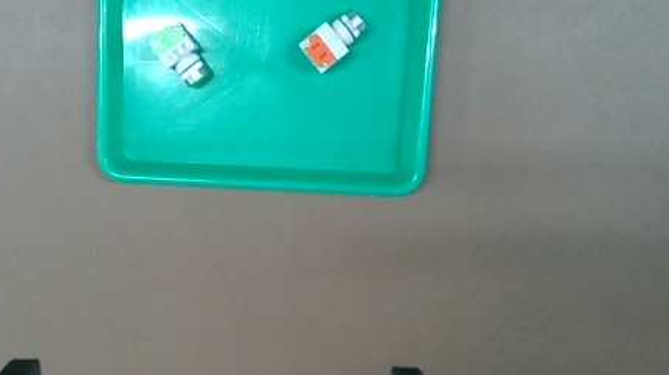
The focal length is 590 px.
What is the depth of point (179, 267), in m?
0.650
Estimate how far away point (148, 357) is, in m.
0.669
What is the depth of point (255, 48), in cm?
61.0
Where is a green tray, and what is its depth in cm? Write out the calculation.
Location: (264, 133)
Edge pixels: (98, 57), (435, 67)
Size in pixels = √((435 - 98)² + (67 - 57)²) = 337 px
Actual size ≈ 33.9 cm
Depth = focal length × actual size / size in pixels = 590 × 33.9 / 337 = 59.4 cm
